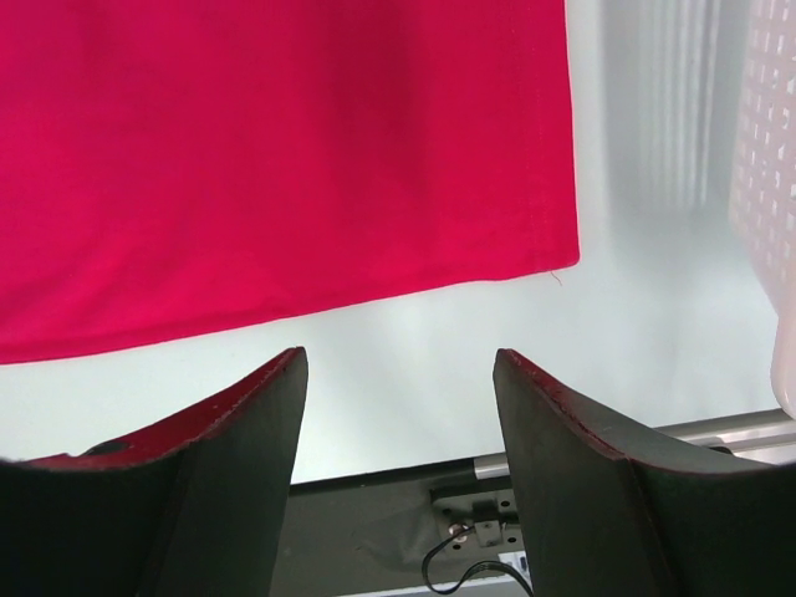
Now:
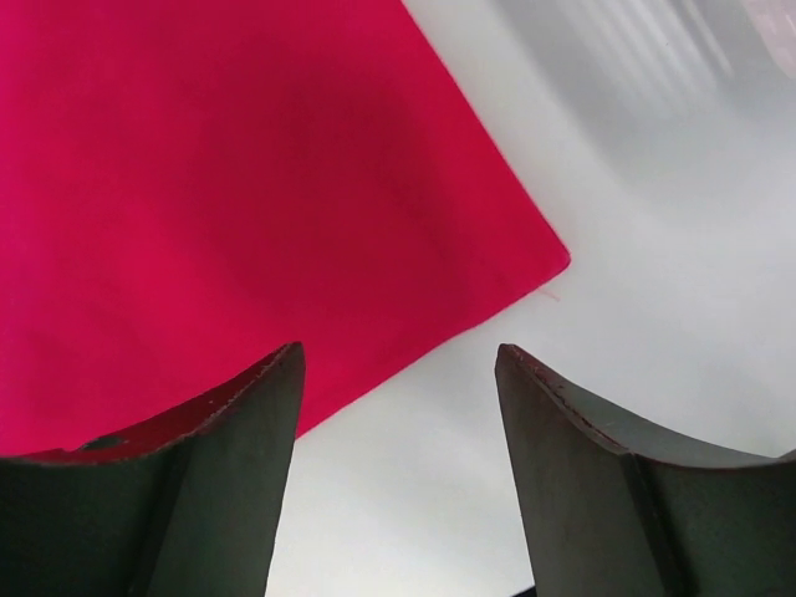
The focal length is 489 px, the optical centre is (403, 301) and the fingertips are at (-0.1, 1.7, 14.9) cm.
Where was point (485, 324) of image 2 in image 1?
[504, 281]
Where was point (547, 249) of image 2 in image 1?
[569, 246]
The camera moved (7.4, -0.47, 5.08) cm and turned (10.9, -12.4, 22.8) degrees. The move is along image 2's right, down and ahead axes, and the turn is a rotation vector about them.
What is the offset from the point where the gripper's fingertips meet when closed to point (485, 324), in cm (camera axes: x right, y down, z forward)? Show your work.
In image 1: (504, 281)
Lens distortion: small
Corrected for the turn = (504, 281) rotated by (-10.9, 12.4, -22.8) degrees = (621, 312)
Parallax in x = 621 − 485 = 136 px
Pixels from centre = 621 − 403 = 218 px
Depth = (focal length × move right − pixels from centre × move ahead) / parallax = (489 × 7.4 − 218 × 5.08) / 136 = (3618.6 − 1107.44) / 136 = 2511.16 / 136 = 18.5 cm
Right of the camera = (x − centre x) × depth / focal length = (485 − 403) × 18.5 / 489 = 3.1 cm
Down from the camera = (y − centre y) × depth / focal length = (324 − 301) × 18.5 / 489 = 0.9 cm
From the fingertips = (right, down, depth) − fingertips = (3.1, 0.9, 18.5) − (-0.1, 1.7, 14.9) = (3.2, -0.8, 3.6) cm
Between the fingers? no
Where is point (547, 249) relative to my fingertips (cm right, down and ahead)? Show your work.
In image 1: (569, 246)
Lens distortion: small
Corrected for the turn = (569, 246) rotated by (-10.9, 12.4, -22.8) degrees = (672, 249)
Parallax in x = 672 − 547 = 125 px
Pixels from centre = 672 − 403 = 269 px
Depth = (focal length × move right − pixels from centre × move ahead) / parallax = (489 × 7.4 − 269 × 5.08) / 125 = (3618.6 − 1366.52) / 125 = 2252.08 / 125 = 18.0 cm
Right of the camera = (x − centre x) × depth / focal length = (547 − 403) × 18.0 / 489 = 5.3 cm
Down from the camera = (y − centre y) × depth / focal length = (249 − 301) × 18.0 / 489 = -1.9 cm
From the fingertips = (right, down, depth) − fingertips = (5.3, -1.9, 18.0) − (-0.1, 1.7, 14.9) = (5.4, -3.6, 3.1) cm
Between the fingers? no
